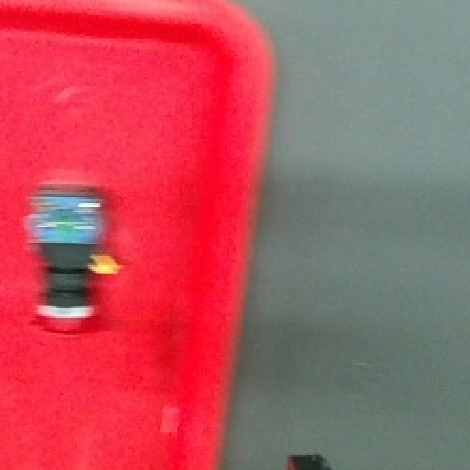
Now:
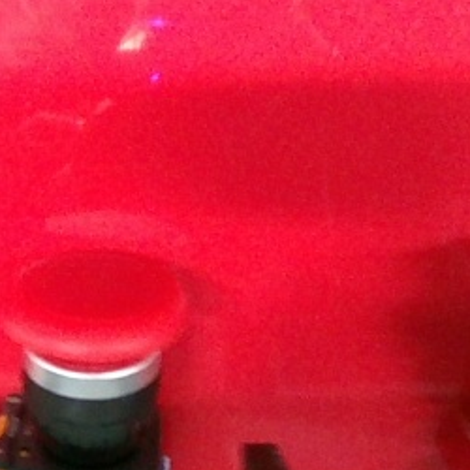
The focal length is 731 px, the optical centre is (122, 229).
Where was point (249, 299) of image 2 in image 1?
out of view
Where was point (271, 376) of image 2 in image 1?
out of view
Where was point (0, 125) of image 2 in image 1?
out of view
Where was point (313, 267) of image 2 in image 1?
out of view
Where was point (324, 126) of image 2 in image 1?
out of view
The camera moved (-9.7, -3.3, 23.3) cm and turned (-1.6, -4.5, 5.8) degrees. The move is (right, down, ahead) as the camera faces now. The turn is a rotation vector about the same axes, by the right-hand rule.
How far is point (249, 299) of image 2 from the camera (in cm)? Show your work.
Match in image 1: out of view, so can't triangulate
Depth by eye ≈ 16.7 cm
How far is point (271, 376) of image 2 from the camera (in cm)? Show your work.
Match in image 1: out of view, so can't triangulate
Depth by eye ≈ 17.3 cm
